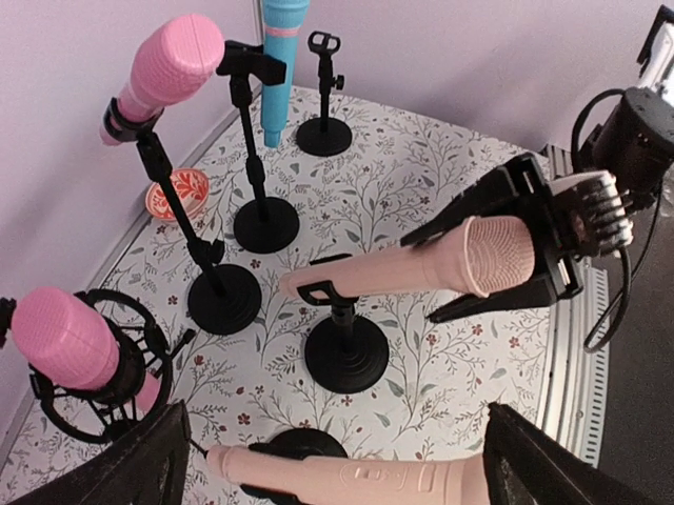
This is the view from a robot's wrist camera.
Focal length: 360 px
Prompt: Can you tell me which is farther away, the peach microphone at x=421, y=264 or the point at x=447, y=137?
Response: The point at x=447, y=137.

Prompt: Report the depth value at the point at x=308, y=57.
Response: 0.81 meters.

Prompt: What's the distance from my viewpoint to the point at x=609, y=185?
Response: 0.13 meters.

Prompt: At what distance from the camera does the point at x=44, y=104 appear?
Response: 0.35 meters.

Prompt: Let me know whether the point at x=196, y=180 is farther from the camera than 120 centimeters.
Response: No.

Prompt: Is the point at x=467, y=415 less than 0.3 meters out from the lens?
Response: No.

